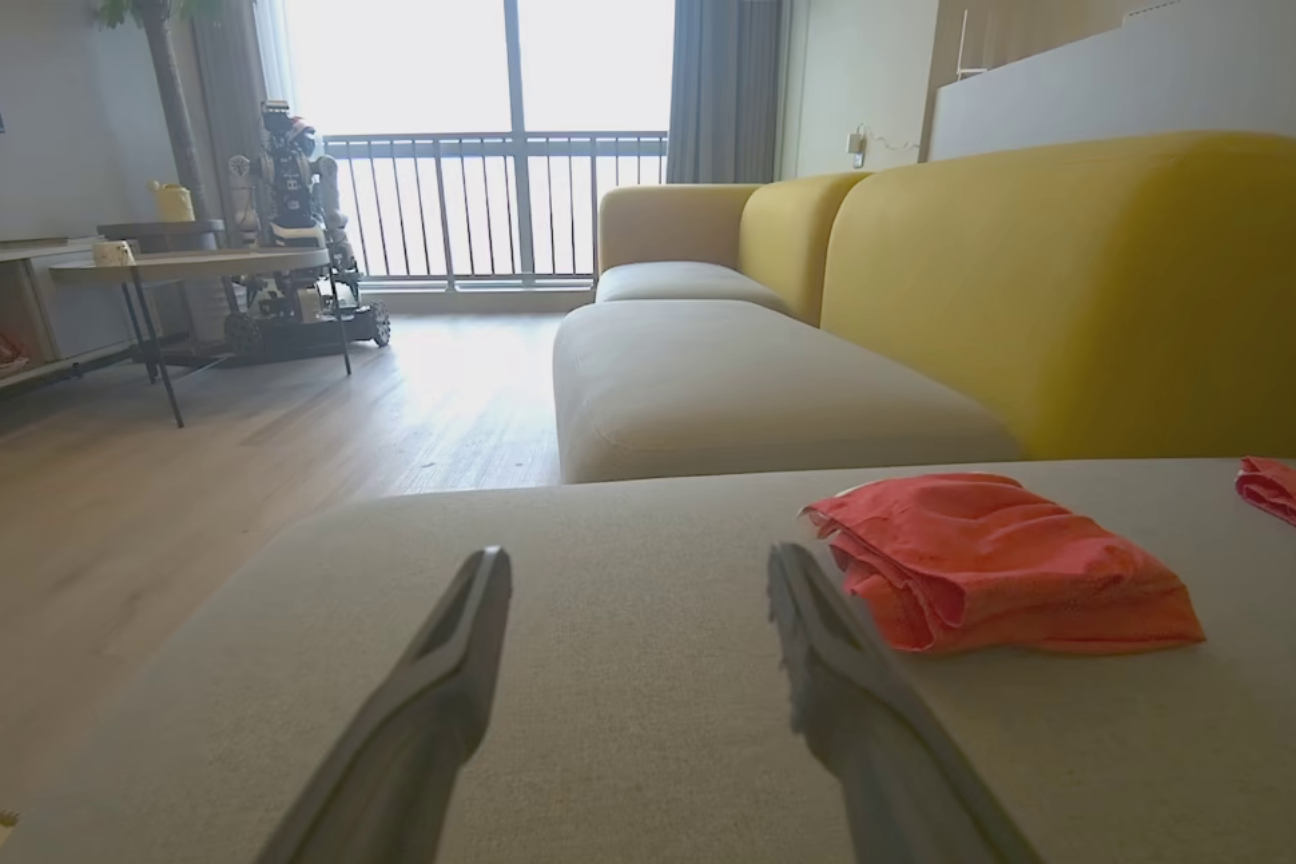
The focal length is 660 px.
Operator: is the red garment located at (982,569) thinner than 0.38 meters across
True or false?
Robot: True
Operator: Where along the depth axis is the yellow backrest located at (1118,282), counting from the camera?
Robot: About 28.8 inches
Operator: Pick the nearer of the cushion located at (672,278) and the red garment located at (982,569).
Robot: The red garment
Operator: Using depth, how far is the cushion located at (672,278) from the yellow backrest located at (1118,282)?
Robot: About 59.7 inches
